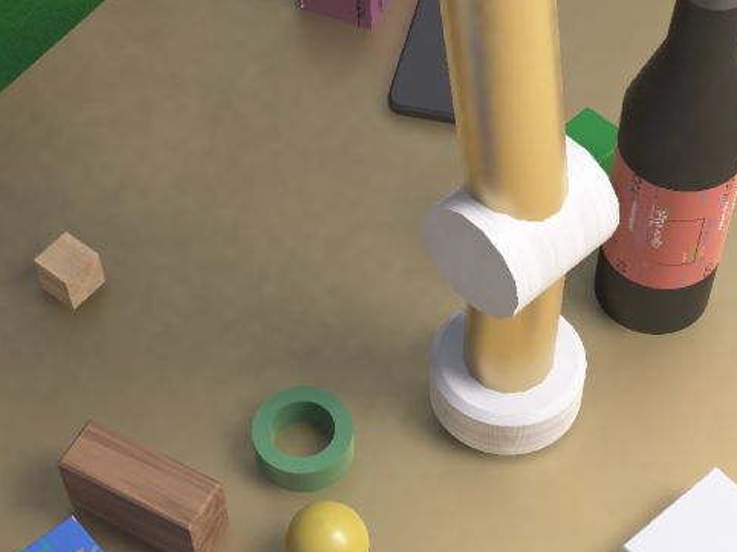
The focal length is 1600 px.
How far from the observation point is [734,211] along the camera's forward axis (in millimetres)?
876

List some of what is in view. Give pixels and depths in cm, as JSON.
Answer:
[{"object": "bottle", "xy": [682, 147], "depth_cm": 71.6}]

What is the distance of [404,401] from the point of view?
0.808 metres

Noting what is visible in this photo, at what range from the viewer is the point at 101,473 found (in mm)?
738

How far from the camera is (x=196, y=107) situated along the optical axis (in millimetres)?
930

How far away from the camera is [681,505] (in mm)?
737

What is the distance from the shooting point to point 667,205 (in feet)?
2.450
